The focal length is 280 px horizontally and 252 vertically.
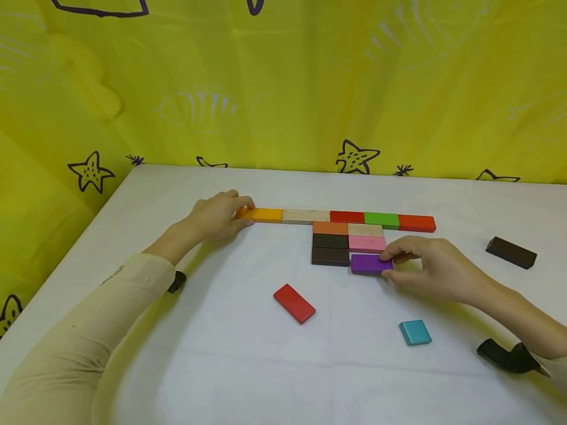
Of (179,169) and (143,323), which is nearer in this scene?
(143,323)

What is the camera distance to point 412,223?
0.500 meters

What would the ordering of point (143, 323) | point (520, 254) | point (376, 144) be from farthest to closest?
point (376, 144) → point (520, 254) → point (143, 323)

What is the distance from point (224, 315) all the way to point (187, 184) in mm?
335

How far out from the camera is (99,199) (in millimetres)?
615

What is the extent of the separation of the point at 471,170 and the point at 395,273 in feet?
1.088

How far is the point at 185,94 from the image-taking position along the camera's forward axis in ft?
1.590

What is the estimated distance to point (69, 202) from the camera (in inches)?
21.26

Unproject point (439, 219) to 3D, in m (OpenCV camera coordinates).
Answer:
(0.278, 0.013, 0.506)

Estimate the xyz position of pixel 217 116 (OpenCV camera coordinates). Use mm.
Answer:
(-126, -204, 529)

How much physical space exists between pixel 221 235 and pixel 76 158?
0.378 meters

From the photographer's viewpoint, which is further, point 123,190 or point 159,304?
point 123,190

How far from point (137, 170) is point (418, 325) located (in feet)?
2.140

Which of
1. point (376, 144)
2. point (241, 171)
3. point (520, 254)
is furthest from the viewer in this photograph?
point (241, 171)

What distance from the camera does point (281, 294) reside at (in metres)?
0.423

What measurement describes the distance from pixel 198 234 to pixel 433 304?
36.0 cm

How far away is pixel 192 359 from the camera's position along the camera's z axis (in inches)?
14.70

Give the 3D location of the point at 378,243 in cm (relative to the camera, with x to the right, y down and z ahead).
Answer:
(15.7, 5.7, 46.9)

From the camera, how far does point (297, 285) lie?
437 mm

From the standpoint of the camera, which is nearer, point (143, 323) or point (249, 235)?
point (143, 323)

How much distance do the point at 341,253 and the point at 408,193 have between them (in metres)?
0.210

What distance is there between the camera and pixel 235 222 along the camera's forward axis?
1.643ft

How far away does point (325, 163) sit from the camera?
1.963 ft
